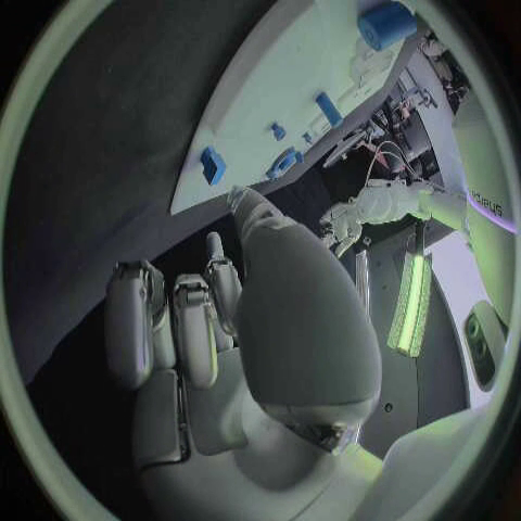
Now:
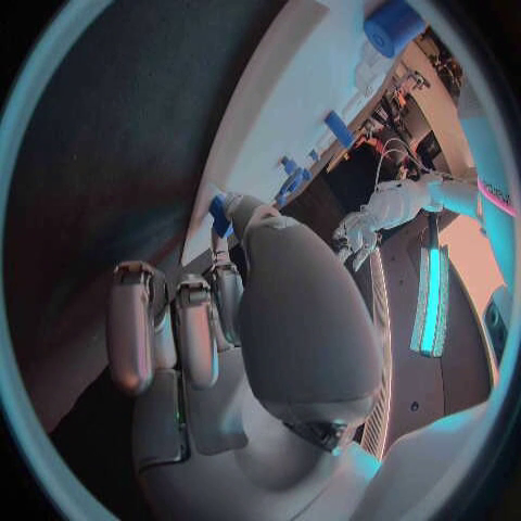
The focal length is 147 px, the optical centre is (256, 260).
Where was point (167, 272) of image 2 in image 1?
[156, 221]
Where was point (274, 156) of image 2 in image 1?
[265, 121]
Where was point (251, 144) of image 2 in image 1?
[244, 102]
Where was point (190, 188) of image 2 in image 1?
[187, 134]
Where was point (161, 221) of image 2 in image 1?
[157, 160]
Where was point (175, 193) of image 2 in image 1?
[173, 136]
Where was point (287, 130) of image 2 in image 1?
[278, 99]
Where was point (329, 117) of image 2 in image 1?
[320, 98]
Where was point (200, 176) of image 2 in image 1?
[197, 125]
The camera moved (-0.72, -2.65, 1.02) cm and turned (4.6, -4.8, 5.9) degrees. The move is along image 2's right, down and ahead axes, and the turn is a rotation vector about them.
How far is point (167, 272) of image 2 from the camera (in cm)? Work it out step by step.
In image 1: (156, 221)
Lens distortion: too large to triangulate
Estimated depth ~ 16.3 cm
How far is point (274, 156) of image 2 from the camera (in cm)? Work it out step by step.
In image 1: (265, 121)
Lens distortion: too large to triangulate
Estimated depth ~ 11.6 cm
